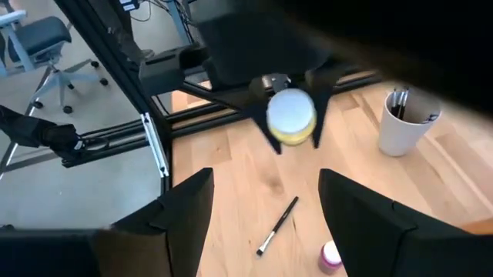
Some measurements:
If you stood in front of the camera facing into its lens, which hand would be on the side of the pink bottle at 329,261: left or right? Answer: Left
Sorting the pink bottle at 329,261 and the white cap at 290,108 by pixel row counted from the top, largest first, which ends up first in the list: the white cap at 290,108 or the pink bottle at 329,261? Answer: The pink bottle
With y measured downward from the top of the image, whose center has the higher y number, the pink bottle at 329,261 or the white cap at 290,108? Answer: The pink bottle
